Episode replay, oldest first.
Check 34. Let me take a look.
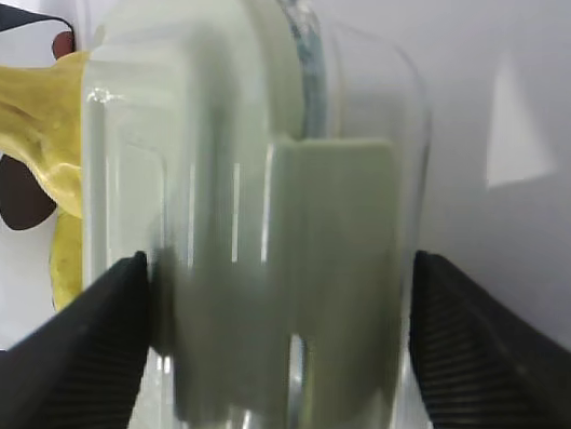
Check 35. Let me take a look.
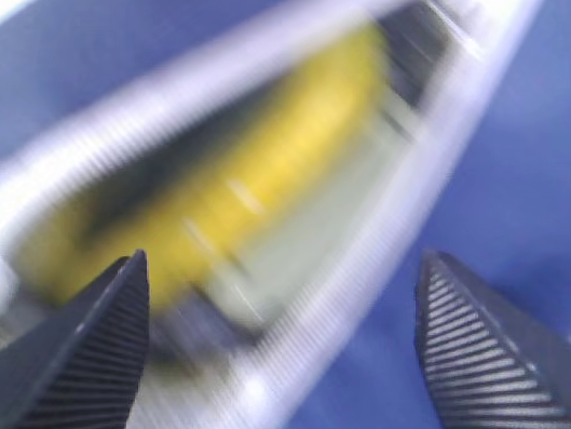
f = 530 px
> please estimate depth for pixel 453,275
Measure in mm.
104 mm.
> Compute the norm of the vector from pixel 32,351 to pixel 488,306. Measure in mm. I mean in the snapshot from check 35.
74 mm.
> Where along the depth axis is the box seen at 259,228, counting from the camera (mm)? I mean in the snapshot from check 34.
86 mm.
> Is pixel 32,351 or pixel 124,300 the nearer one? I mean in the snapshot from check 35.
Pixel 32,351.
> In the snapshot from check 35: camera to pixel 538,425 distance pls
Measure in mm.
70 mm.
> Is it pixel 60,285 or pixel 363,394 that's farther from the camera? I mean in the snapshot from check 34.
Pixel 60,285.
